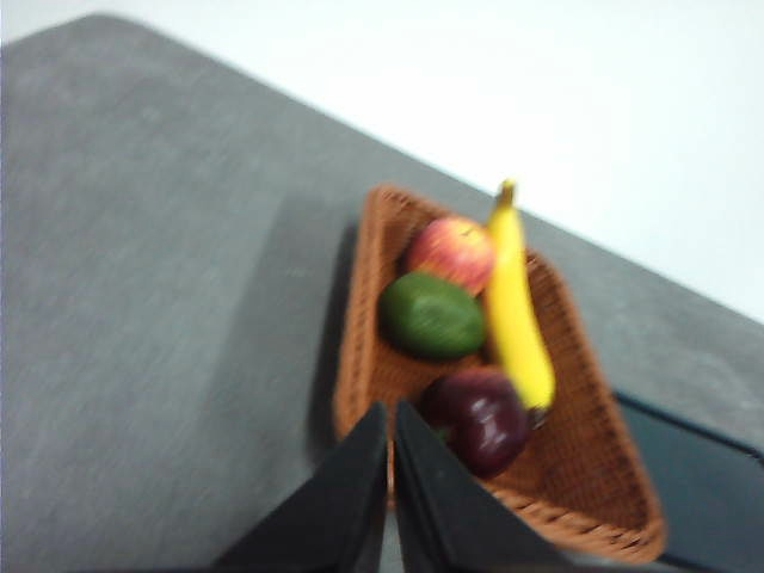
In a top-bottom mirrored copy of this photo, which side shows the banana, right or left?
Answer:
right
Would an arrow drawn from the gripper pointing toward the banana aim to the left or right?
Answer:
right
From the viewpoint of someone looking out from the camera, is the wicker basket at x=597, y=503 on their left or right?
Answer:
right
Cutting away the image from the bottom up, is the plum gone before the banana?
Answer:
yes
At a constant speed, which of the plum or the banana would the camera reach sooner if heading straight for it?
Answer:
the plum
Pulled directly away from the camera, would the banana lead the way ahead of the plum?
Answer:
yes
